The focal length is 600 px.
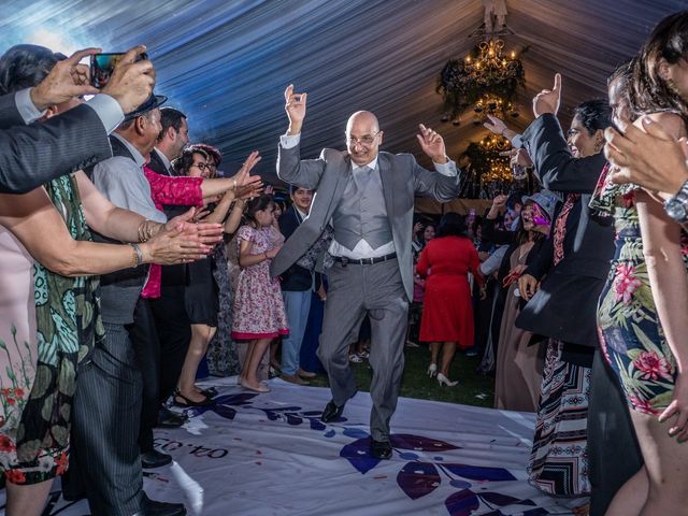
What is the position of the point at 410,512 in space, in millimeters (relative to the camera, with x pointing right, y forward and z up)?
(262, 2387, -1007)

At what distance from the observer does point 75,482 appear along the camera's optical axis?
7.77 feet

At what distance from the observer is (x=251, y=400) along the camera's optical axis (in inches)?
162

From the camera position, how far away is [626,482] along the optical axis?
1518mm

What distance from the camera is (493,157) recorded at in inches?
426

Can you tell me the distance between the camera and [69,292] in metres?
1.53

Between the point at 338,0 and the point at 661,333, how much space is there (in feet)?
13.8

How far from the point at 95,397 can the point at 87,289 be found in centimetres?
46

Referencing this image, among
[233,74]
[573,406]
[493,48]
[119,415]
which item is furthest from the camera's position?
[493,48]

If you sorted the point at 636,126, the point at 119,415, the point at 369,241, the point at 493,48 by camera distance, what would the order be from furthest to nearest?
the point at 493,48 → the point at 369,241 → the point at 119,415 → the point at 636,126

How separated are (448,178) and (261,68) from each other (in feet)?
9.56

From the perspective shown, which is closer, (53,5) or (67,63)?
(67,63)

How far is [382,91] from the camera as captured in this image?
299 inches

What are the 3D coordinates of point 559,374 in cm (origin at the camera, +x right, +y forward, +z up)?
(92, 256, -50)

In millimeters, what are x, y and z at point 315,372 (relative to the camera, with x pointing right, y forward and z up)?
(-263, 5570, -1058)

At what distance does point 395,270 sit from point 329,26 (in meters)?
2.87

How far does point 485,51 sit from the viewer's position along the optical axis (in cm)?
761

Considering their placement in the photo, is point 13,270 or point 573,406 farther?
point 573,406

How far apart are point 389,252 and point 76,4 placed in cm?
235

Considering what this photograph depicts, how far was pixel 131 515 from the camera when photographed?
1.91 m

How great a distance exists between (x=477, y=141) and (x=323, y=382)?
817 centimetres

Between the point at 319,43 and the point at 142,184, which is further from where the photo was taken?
the point at 319,43

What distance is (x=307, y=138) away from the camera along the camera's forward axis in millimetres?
8086
